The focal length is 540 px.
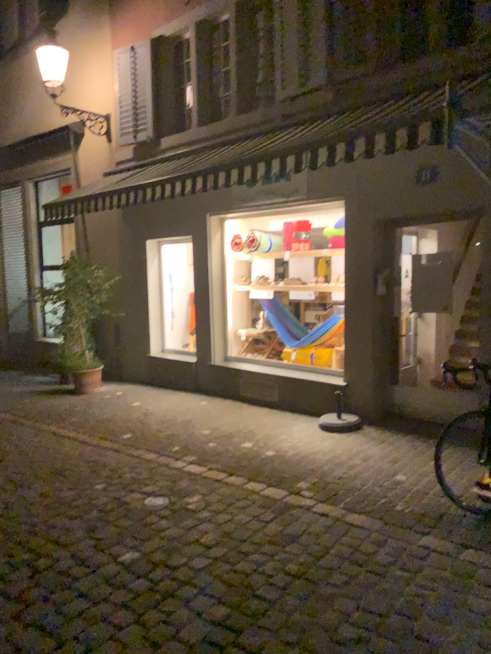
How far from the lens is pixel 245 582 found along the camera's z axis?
291cm

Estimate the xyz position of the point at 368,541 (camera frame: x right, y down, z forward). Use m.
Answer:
(0.76, 1.35, 3.32)

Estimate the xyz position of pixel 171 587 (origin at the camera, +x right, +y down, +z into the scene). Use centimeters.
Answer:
(-39, 142, 288)

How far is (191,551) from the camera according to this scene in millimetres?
3250

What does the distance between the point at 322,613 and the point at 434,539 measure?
1051 mm

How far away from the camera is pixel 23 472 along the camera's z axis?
4.62 metres

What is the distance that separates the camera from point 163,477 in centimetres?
448

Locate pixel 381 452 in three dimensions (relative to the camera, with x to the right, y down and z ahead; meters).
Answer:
(1.20, 1.16, 4.77)

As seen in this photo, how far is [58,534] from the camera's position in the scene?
11.5 ft

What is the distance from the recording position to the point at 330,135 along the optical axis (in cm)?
450

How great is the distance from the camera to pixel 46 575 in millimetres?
3025

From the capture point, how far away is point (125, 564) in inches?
123

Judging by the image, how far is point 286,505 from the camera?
385 cm

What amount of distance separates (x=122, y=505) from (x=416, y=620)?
219cm
